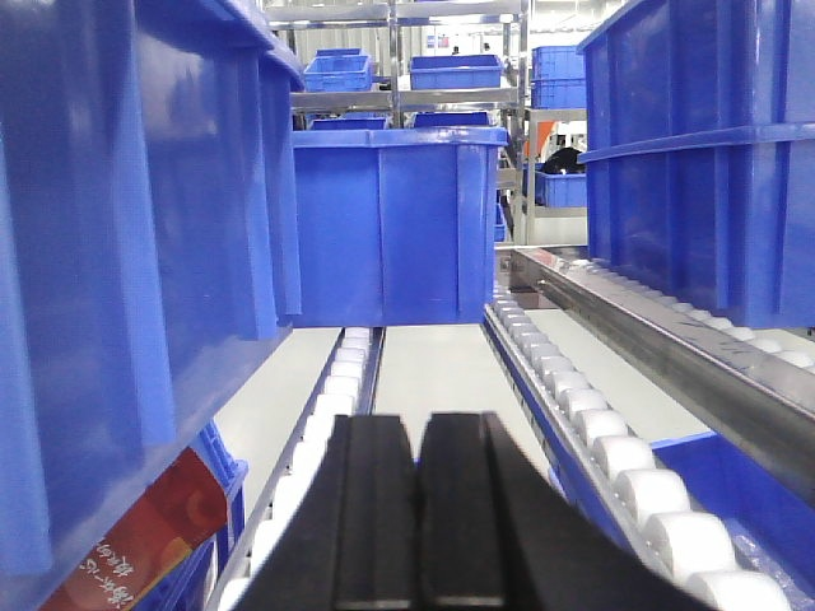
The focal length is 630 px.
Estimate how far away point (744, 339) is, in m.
0.53
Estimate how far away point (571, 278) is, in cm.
76.2
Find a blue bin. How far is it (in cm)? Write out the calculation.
Position in the image: (397, 222)
Edges: (400, 129), (403, 323)
Span in the image = √((403 - 400)² + (323 - 129)²) = 194 px
Actual span ≈ 16.9 cm
Distance from the camera = focal length · actual span / span in the image = 630 · 16.9 / 194 = 54.9 cm
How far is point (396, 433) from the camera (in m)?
0.11
